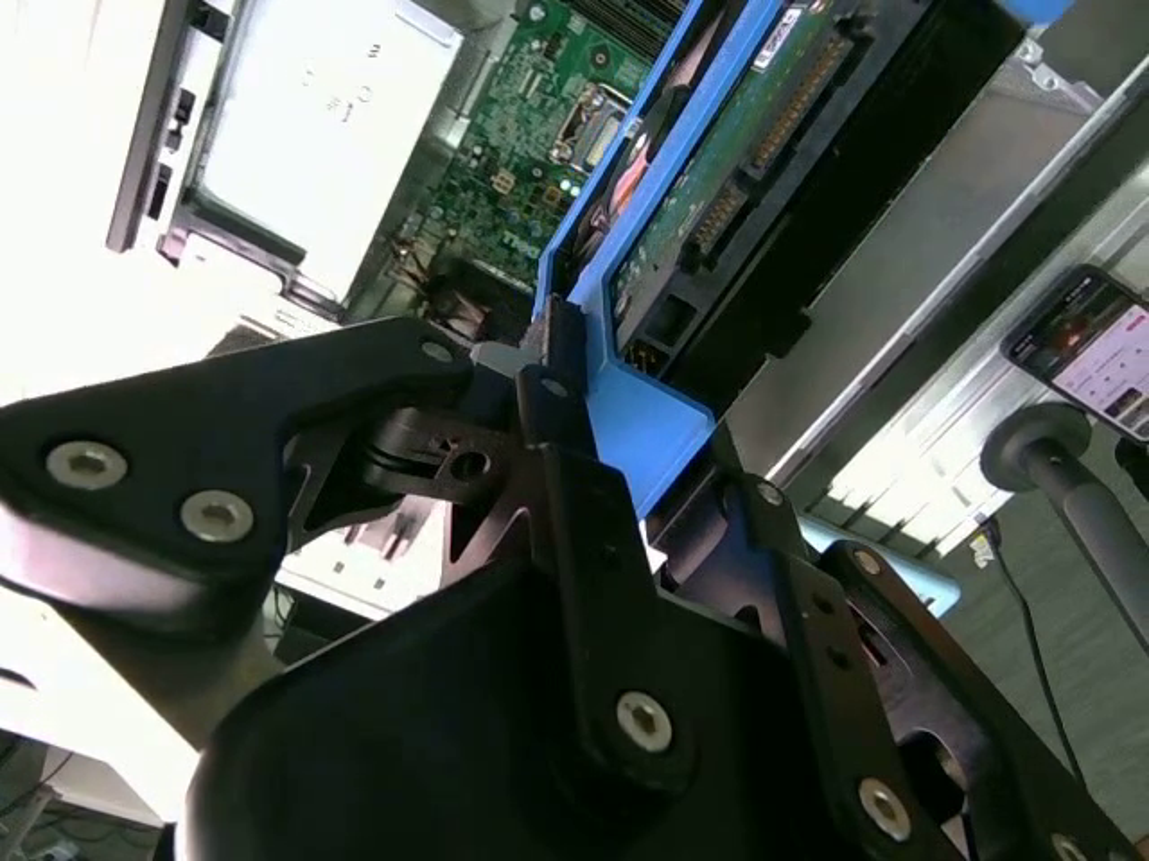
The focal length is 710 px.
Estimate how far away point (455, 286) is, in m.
0.398
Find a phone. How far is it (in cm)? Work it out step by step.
Pixel: (1083, 341)
Edge pixels: (1071, 398), (1138, 296)
Span in pixels = sqrt((1138 - 1071)^2 + (398 - 296)^2) = 122 px
Real span ≈ 8.1 cm
Depth = focal length * real span / span in pixels = 710 * 8.1 / 122 = 47.1 cm
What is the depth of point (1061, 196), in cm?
29.3
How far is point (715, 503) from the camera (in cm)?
12.7
